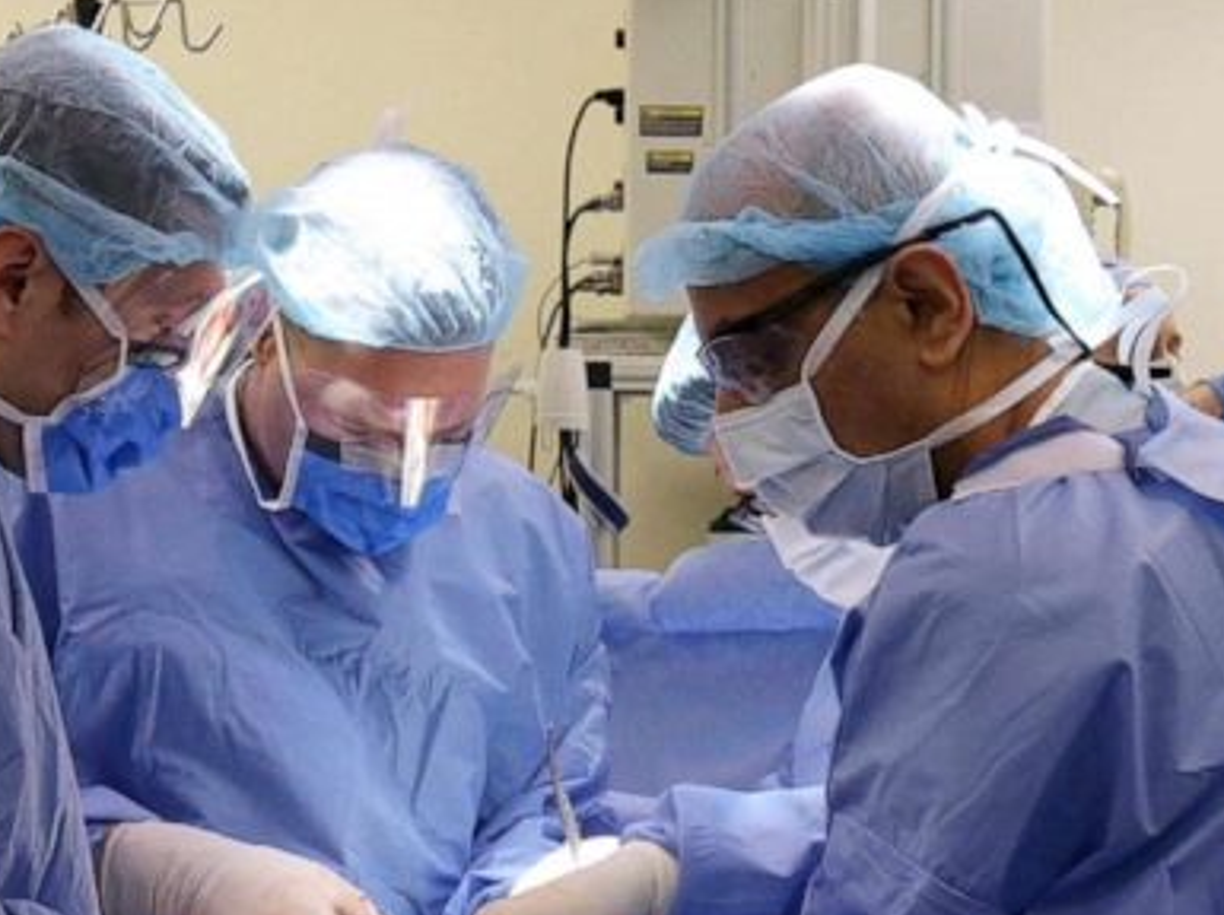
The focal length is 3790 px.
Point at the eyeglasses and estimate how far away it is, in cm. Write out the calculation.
Pixel: (783, 347)
Edge pixels: (707, 373), (1003, 214)
Size in pixels = √((1003 − 707)² + (373 − 214)²) = 336 px
Physical size ≈ 22.8 cm
Depth = focal length × physical size ÷ size in pixels = 3790 × 22.8 ÷ 336 = 257.2 cm
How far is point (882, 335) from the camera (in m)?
2.511
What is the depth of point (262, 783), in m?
3.009
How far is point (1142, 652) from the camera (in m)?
2.209
